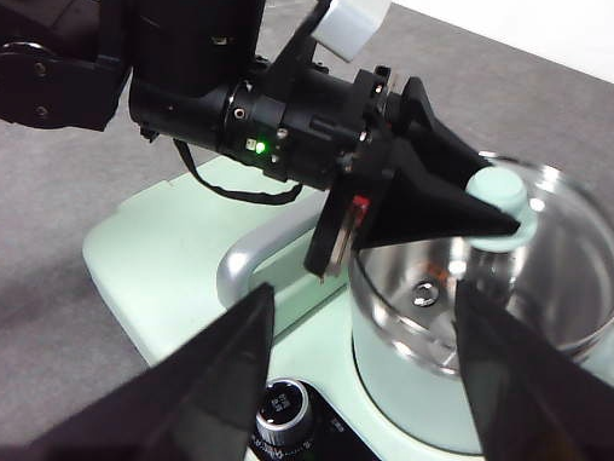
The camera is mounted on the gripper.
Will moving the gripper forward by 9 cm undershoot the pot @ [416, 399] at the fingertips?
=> Yes
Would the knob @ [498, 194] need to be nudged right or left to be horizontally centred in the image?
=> Left
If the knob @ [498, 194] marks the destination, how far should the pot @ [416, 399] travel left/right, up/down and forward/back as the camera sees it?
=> Right 4.1 cm, up 11.4 cm, back 1.7 cm
